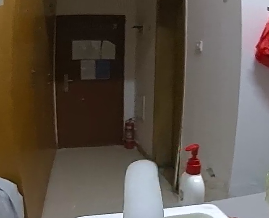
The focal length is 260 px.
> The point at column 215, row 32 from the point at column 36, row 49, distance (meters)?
1.392 m
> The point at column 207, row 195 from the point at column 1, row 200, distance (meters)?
1.418 m
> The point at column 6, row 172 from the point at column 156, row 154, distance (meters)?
1.992 m
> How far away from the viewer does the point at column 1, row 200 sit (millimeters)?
1106 mm
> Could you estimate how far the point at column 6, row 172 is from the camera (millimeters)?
1306 mm
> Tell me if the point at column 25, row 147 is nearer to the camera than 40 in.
No
